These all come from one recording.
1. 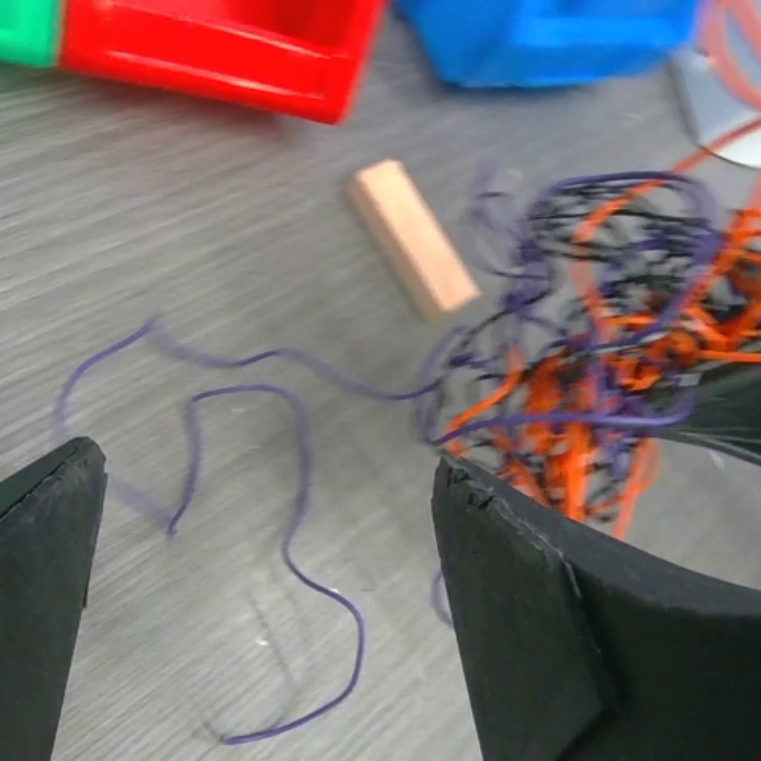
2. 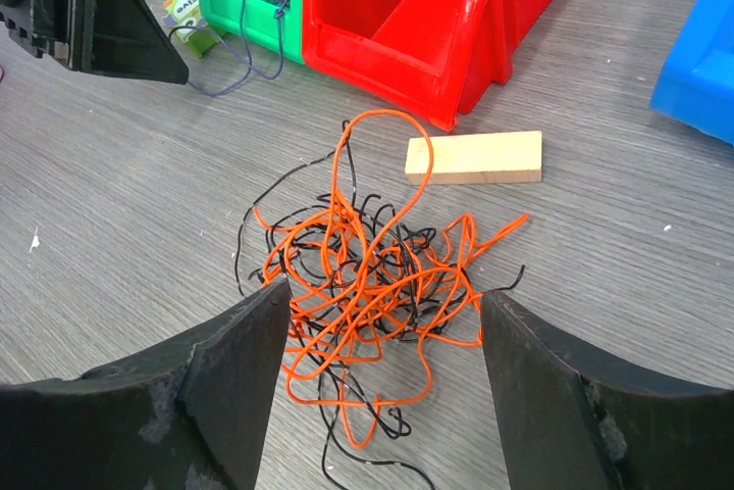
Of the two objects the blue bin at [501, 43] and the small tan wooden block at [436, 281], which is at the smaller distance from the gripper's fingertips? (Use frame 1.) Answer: The small tan wooden block.
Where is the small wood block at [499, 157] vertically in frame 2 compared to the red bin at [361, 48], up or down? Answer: Down.
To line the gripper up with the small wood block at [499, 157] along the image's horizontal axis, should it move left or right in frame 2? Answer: Right.
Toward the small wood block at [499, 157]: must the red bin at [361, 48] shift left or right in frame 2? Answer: Right.
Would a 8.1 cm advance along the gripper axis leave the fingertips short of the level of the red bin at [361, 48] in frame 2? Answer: Yes.
